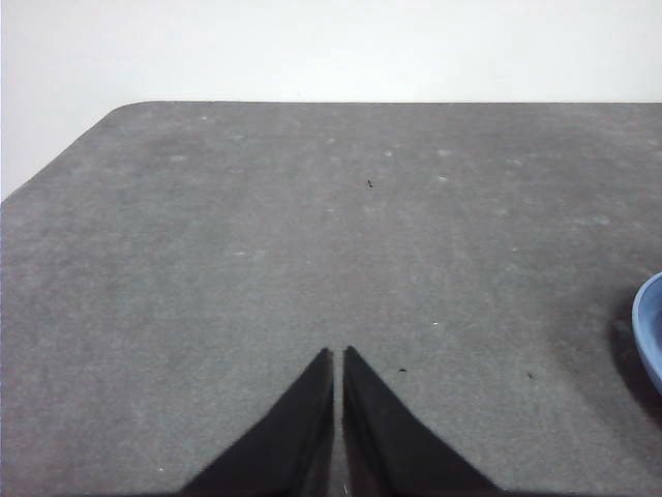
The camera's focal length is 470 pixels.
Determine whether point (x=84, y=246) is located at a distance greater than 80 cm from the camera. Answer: Nope.
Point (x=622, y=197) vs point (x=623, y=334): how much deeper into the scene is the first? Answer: 16.1 cm.
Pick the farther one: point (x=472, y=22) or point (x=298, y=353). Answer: Point (x=472, y=22).
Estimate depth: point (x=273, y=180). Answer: 48.1 cm.
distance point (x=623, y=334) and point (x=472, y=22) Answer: 51.3 cm.
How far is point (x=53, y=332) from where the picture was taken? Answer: 29.3 cm.
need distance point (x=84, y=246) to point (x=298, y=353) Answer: 21.0 cm.
